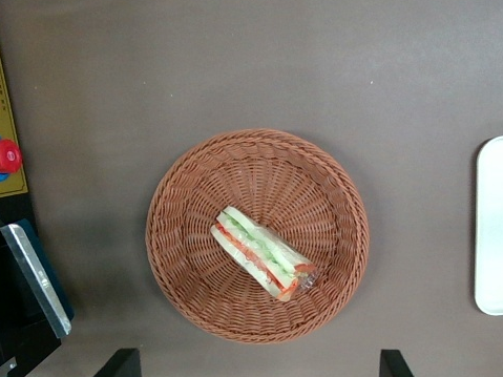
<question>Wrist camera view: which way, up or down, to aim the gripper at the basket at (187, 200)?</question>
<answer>Up</answer>
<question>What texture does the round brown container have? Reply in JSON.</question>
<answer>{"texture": "woven"}</answer>
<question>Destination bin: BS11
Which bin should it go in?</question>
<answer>It should go in bin BS11.</answer>
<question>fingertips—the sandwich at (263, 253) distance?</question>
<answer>~13.3 inches</answer>
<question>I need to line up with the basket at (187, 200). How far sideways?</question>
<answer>5.3 inches to the left</answer>
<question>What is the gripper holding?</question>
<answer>The gripper isn't holding anything.</answer>
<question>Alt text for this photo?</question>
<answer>A wrapped sandwich lies in a round woven basket on a grey surface.</answer>
